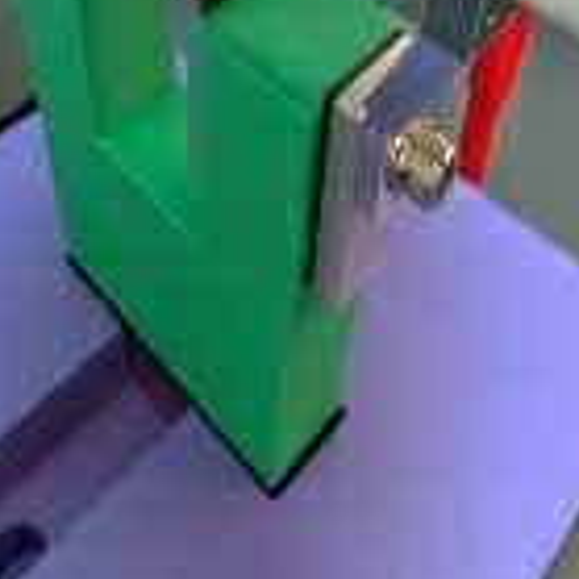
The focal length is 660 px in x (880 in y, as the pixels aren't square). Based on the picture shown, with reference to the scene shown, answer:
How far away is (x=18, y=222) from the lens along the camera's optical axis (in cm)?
23.7

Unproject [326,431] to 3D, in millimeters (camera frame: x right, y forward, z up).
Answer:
(11, 198, -32)

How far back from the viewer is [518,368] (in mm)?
216

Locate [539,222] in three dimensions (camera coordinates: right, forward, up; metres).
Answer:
(0.125, 0.338, 0.025)

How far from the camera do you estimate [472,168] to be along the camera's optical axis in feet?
1.097

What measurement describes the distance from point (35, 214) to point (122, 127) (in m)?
0.076

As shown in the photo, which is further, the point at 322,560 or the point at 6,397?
the point at 6,397

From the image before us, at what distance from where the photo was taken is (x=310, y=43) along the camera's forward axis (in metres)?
0.127

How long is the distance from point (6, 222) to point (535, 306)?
191 mm

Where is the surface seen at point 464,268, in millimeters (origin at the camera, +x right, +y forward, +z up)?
(62, 238, 5)

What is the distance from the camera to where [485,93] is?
0.309 m

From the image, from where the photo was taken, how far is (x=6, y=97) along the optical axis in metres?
0.347

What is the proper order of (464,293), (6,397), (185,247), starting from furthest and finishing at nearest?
(464,293)
(6,397)
(185,247)

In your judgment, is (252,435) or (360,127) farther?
(252,435)

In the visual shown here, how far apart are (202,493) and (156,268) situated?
50mm

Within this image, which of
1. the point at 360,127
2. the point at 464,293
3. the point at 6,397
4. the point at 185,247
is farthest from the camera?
the point at 464,293

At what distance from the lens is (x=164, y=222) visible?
17.0 cm

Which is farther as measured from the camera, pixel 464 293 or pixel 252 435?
pixel 464 293

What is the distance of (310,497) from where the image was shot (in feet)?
0.609

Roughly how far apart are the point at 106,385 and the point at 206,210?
0.290 ft

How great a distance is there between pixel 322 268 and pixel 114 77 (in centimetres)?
7.6

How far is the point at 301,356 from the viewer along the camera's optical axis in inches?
6.31

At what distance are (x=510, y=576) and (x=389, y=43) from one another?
0.370 feet
